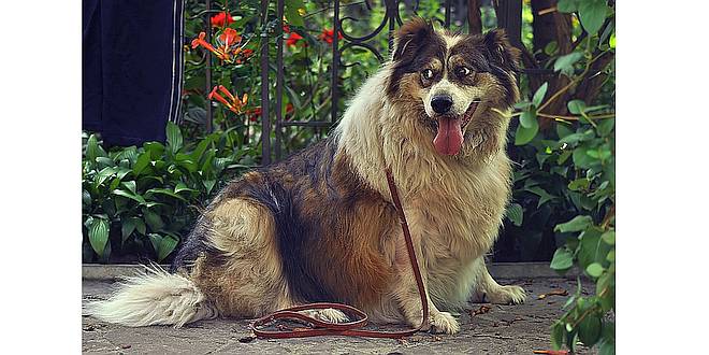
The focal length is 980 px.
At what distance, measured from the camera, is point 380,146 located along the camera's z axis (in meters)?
3.83

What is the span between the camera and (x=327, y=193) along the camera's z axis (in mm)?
3922

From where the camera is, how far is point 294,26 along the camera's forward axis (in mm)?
5184

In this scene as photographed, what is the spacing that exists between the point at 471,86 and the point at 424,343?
970 millimetres

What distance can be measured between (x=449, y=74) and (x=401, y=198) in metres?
0.53

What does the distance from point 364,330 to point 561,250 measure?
4.73ft

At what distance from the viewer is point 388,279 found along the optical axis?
384 centimetres

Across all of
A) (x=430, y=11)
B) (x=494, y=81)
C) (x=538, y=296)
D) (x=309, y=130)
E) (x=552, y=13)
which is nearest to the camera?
(x=494, y=81)

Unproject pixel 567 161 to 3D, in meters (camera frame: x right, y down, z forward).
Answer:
(1.06, -0.08, 4.86)

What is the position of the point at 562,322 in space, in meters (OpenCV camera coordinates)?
(0.51, 0.35, 2.39)

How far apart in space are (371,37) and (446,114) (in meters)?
1.14

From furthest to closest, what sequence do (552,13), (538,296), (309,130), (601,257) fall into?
(309,130), (552,13), (538,296), (601,257)

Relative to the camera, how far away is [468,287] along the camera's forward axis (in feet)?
13.3

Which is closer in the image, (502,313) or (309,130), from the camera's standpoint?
(502,313)

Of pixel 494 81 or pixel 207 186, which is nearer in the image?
pixel 494 81

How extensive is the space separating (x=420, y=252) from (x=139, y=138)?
163cm

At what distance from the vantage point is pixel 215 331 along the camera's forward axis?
12.3 ft

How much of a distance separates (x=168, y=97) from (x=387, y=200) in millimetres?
1408

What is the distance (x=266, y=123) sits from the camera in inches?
191

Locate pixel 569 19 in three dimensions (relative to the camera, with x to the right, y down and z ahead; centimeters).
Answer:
(117, -86, 531)

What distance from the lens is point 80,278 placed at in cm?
252

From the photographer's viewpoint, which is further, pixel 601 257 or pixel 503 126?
pixel 503 126

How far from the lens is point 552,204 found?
488 centimetres
